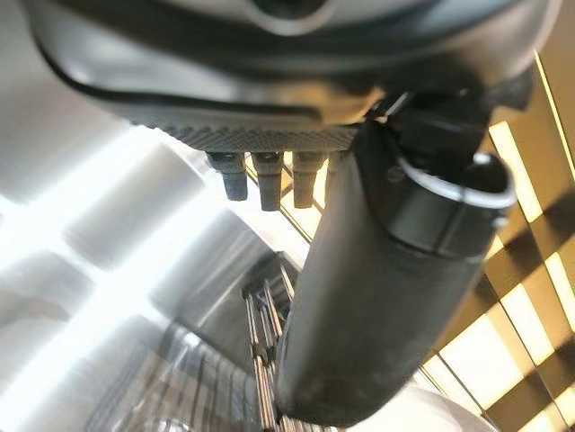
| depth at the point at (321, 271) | 7 centimetres. |
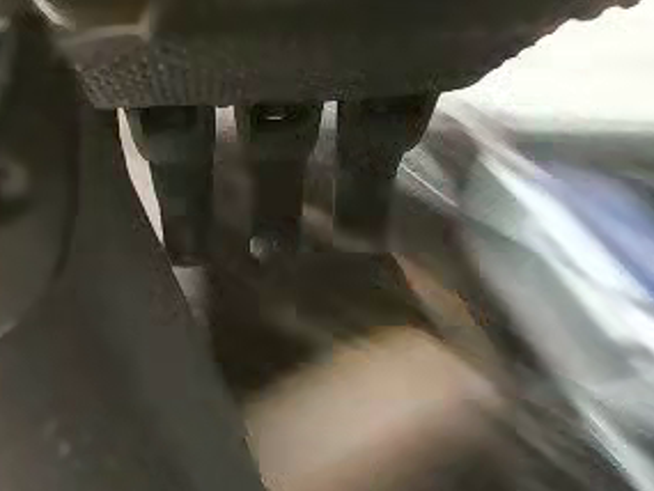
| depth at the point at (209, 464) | 7 centimetres. |
